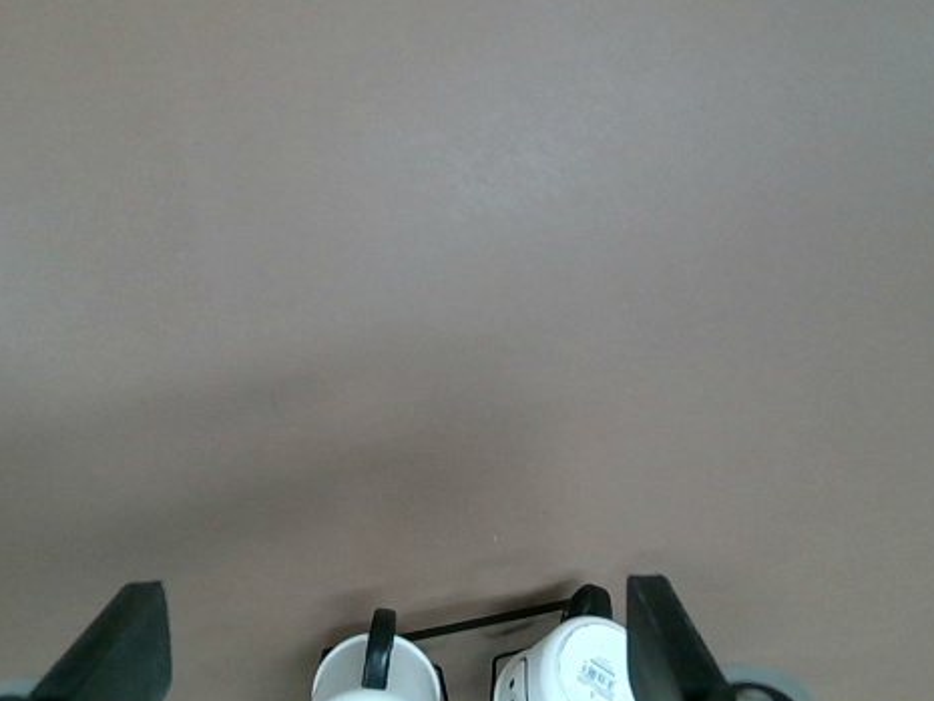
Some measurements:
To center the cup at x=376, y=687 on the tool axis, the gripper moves 4 cm to the left and 23 cm down.
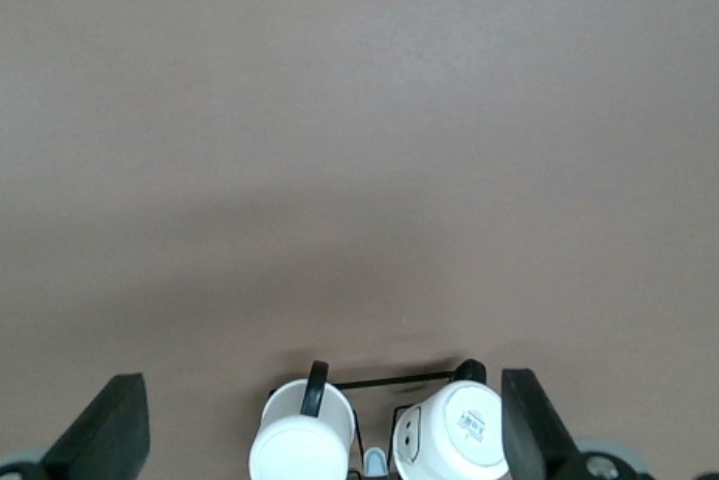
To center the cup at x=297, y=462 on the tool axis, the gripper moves 5 cm to the left and 24 cm down.
